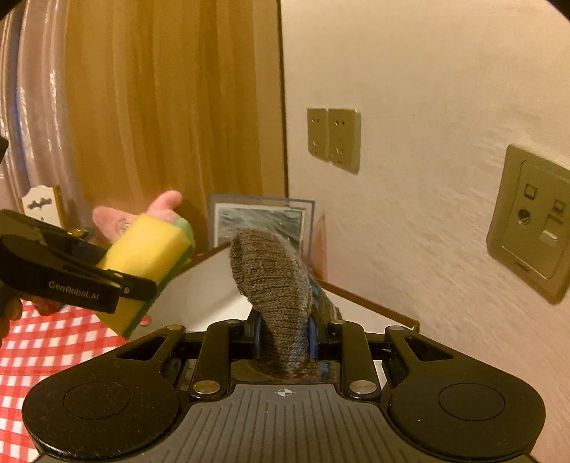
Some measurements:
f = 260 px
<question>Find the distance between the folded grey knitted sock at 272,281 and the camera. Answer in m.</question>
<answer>I'd estimate 0.115 metres.</answer>
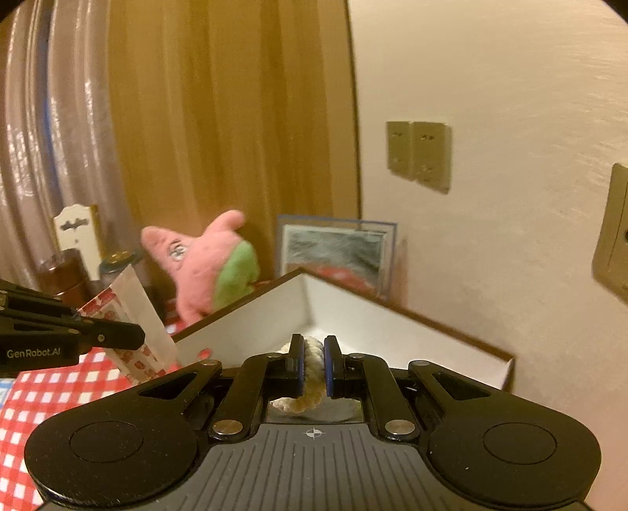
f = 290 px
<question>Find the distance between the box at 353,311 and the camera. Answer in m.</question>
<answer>I'd estimate 0.414 metres.</answer>
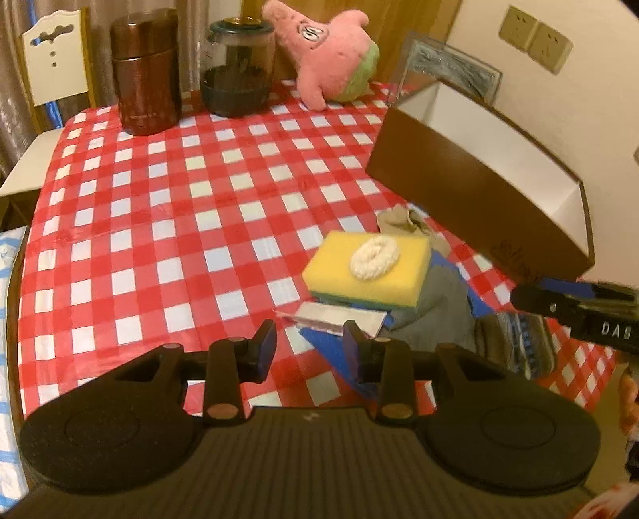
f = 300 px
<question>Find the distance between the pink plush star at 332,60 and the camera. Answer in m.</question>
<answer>I'd estimate 0.423 metres.</answer>
